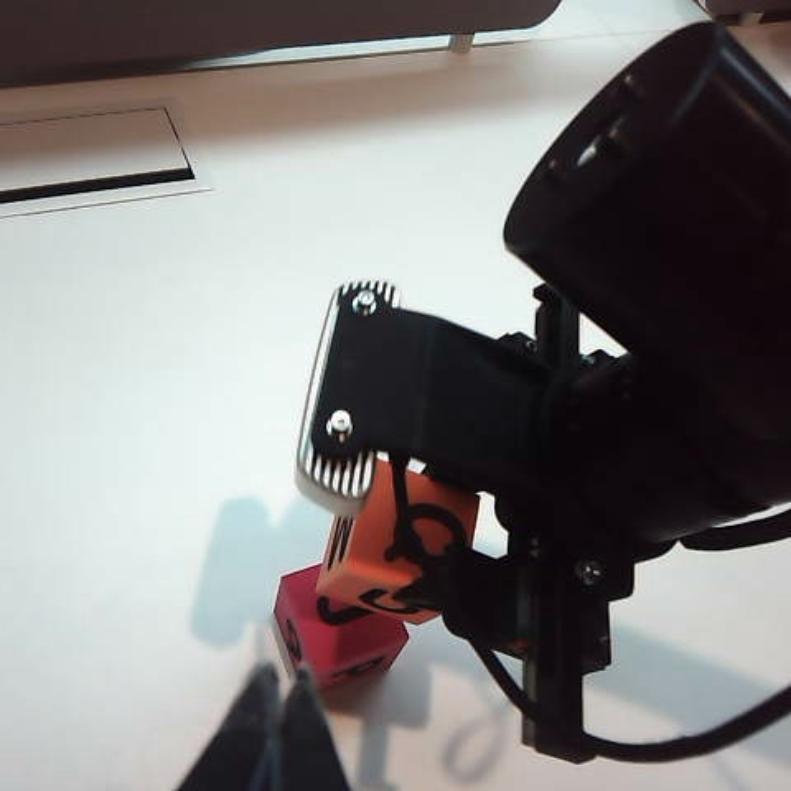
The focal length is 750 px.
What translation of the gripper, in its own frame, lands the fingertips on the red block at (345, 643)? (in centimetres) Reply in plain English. It's 0.2 centimetres right, 20.8 centimetres down and 20.1 centimetres forward in the gripper's frame.
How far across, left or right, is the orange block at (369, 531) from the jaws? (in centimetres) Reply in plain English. Estimate: 1.3 centimetres right.
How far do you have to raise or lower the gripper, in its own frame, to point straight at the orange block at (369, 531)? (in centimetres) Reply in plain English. Move the gripper 11.3 centimetres down.
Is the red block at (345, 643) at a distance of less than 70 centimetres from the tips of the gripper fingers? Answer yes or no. Yes.
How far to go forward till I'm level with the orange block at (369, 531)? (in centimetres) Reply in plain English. Approximately 17.2 centimetres.
